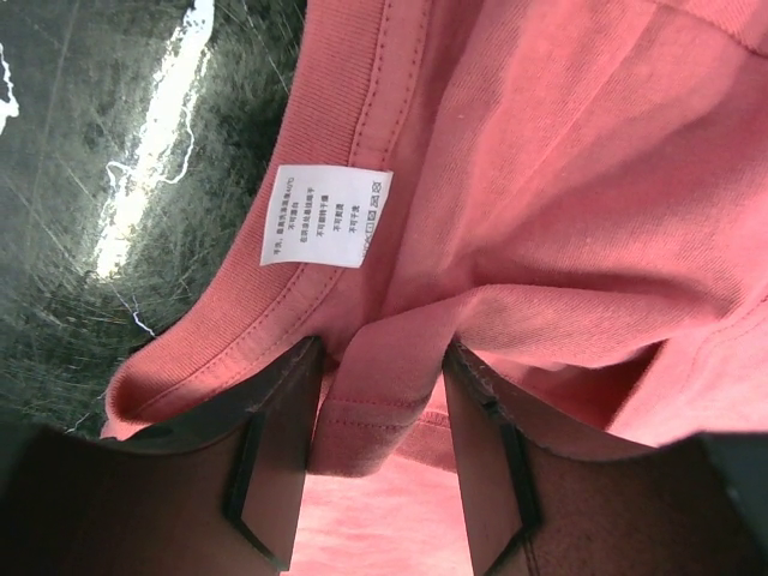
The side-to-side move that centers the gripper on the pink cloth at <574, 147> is 52 mm right.
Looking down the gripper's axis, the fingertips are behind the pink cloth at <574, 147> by 28 mm.
